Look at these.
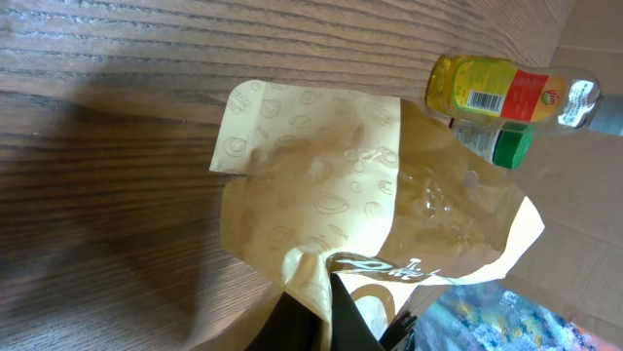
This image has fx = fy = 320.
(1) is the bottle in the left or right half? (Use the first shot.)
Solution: Right
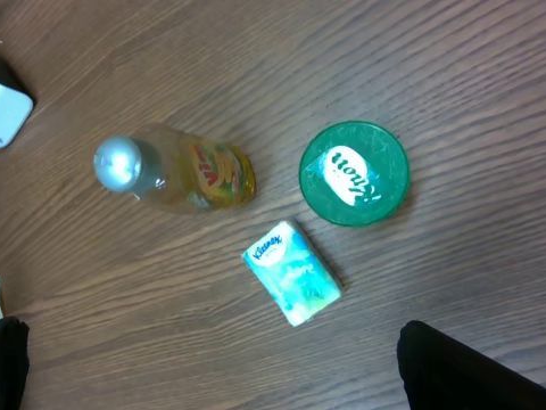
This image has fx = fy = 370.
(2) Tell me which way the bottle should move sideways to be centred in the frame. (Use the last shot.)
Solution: Right
